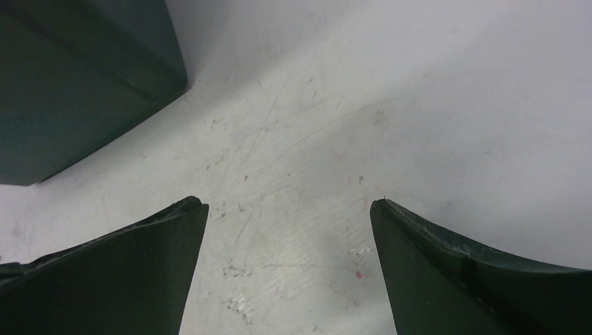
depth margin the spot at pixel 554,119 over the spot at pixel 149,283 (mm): 123
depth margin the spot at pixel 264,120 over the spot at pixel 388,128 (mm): 43
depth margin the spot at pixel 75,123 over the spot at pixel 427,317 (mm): 210
